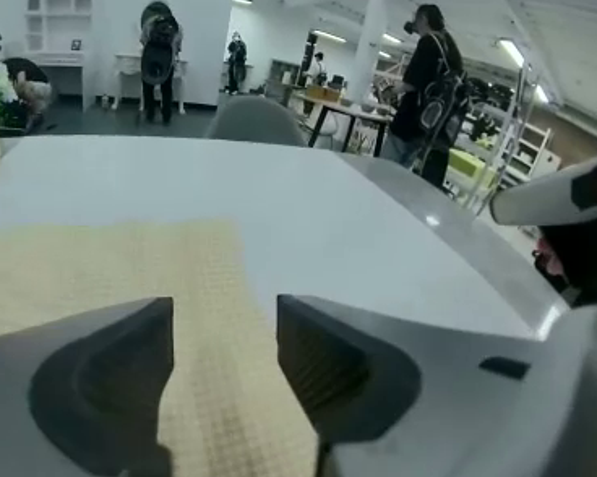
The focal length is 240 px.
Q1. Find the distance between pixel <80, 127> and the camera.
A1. 1.68 m

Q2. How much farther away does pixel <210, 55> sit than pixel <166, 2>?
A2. 0.82 m

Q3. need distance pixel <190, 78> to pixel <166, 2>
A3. 1.19 m

